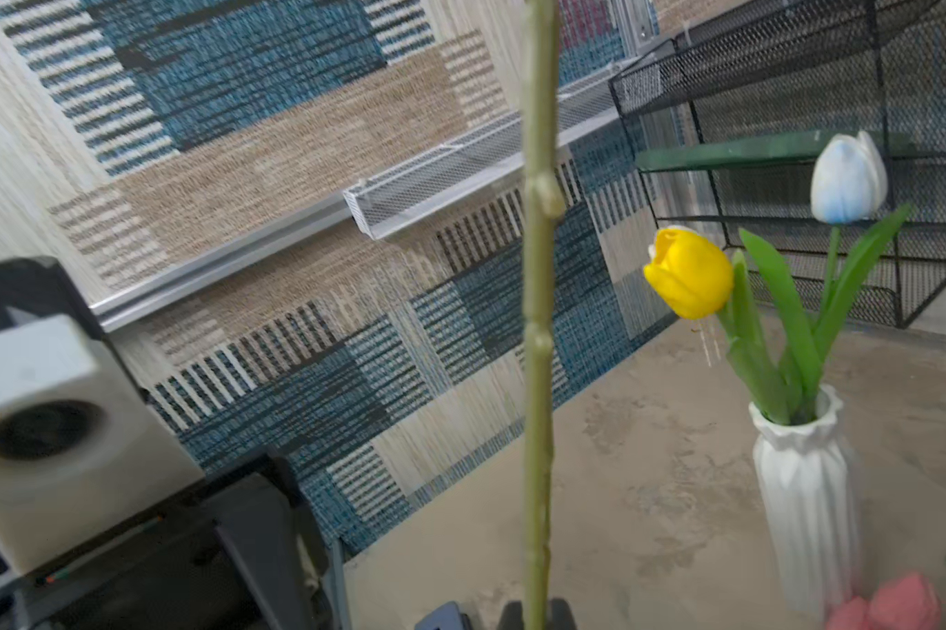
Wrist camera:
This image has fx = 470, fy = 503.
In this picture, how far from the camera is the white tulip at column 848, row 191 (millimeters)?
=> It's roughly 248 millimeters from the lens.
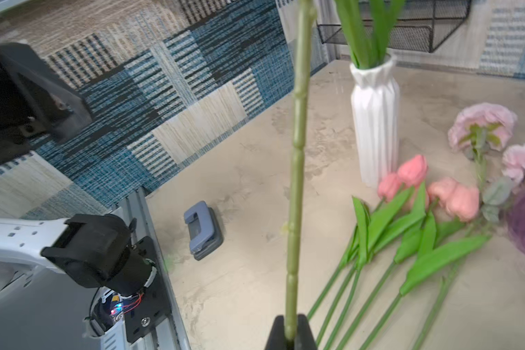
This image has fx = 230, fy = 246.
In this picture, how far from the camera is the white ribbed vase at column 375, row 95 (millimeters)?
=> It's roughly 284 millimeters from the lens.
